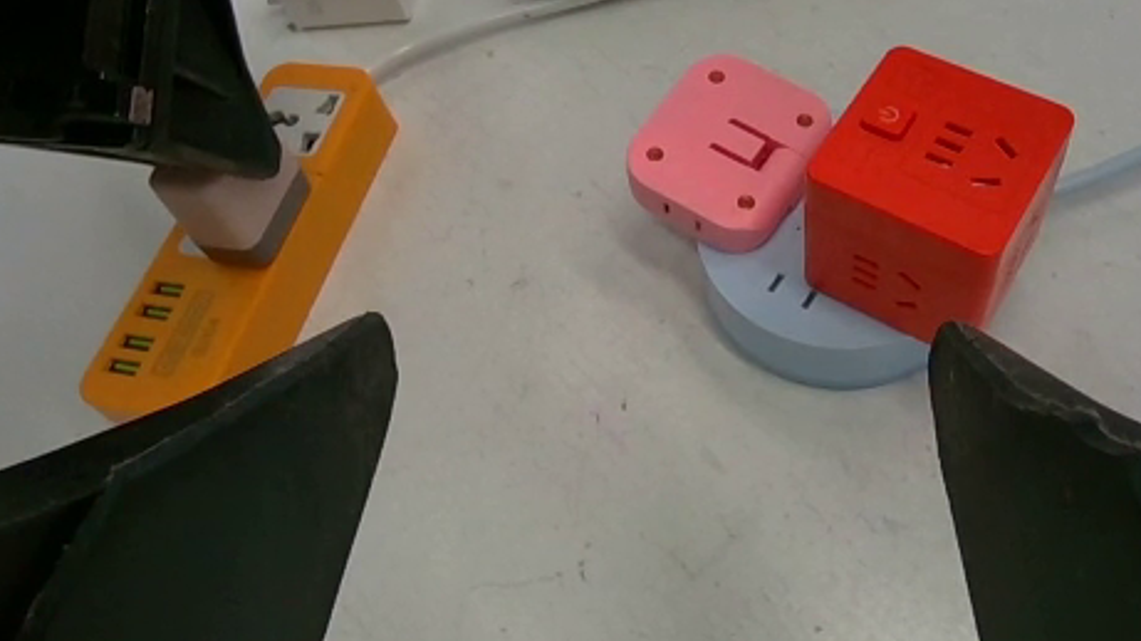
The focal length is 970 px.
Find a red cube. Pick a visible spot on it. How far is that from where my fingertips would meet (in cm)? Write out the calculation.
Where the fingertips would meet: at (657, 345), depth ~ 14.9 cm
Red cube: at (931, 184), depth ~ 26.6 cm
Forward = object depth - fingertip depth = 26.6 - 14.9 = 11.7 cm
Right of the fingertips ~ 7.0 cm
Down from the fingertips ~ -3.1 cm
Distance = sqrt(forward**2 + right**2 + down**2) = sqrt(11.7**2 + 7.0**2 + (-3.1)**2) = 14.0 cm
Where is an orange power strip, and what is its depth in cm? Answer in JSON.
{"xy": [199, 320], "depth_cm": 33.7}
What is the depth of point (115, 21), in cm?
23.9
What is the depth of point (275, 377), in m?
0.115
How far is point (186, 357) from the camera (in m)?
0.329
